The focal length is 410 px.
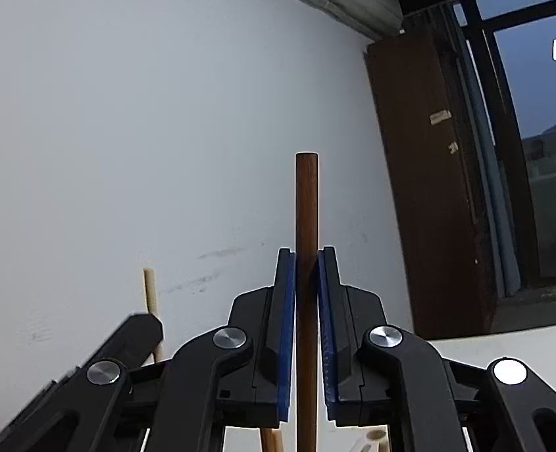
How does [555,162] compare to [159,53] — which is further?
[555,162]

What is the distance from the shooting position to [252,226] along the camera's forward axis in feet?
4.128

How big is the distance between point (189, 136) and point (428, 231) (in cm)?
150.8

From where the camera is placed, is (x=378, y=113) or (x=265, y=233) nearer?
(x=265, y=233)

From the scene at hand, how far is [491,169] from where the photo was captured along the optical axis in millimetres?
2671

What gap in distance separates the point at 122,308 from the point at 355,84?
5.538ft

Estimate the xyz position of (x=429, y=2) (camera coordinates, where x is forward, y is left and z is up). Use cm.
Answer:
(272.2, -122.0, 177.7)

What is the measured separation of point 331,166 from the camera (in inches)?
67.25

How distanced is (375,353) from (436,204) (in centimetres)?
215.7

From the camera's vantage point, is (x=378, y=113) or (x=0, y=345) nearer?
(x=0, y=345)

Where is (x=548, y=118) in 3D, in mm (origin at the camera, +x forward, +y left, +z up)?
(2491, -2060, 754)

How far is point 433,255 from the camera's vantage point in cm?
211.9

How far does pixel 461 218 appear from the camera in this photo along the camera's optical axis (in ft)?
6.532

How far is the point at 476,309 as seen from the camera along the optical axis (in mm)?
2018

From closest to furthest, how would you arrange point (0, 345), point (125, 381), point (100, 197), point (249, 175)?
point (125, 381) → point (0, 345) → point (100, 197) → point (249, 175)

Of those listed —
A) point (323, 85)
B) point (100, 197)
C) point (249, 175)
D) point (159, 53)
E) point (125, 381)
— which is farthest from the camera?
point (323, 85)

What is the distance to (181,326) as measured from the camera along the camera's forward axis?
3.262 ft

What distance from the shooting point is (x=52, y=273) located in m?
0.744

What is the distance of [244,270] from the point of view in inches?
47.46

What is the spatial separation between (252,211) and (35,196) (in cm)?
68.7

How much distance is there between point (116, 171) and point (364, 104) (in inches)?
61.38

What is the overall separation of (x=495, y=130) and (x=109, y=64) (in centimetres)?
282.7

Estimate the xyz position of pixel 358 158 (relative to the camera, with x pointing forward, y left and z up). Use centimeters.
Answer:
(191.7, -39.3, 32.3)
